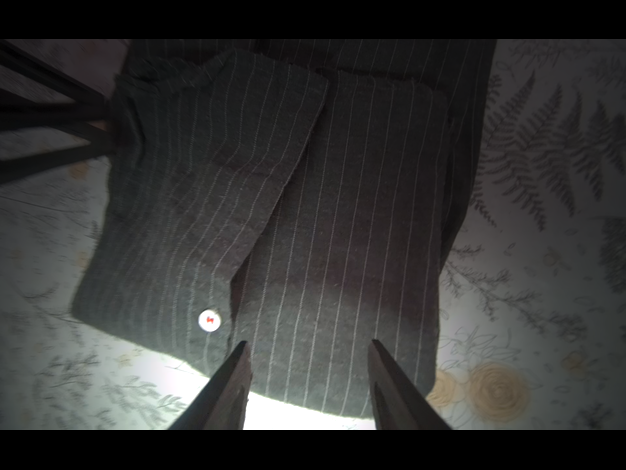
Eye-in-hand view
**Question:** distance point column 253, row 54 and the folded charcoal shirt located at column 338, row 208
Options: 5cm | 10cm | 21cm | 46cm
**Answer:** 10cm

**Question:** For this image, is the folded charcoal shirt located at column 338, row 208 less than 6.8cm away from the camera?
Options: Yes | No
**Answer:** No

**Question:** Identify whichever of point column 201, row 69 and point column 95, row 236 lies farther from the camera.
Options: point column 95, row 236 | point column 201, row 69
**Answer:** point column 95, row 236

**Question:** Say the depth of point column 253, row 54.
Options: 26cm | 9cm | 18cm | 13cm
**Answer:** 13cm

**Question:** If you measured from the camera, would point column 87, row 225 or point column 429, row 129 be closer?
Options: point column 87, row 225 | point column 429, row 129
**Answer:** point column 429, row 129

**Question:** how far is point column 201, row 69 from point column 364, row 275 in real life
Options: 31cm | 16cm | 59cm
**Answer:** 16cm

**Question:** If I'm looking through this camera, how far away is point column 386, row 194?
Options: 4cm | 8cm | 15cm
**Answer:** 15cm

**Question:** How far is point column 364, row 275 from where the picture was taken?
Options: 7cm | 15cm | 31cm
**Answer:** 15cm

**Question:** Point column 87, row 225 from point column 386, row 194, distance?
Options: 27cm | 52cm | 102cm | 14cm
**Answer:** 27cm

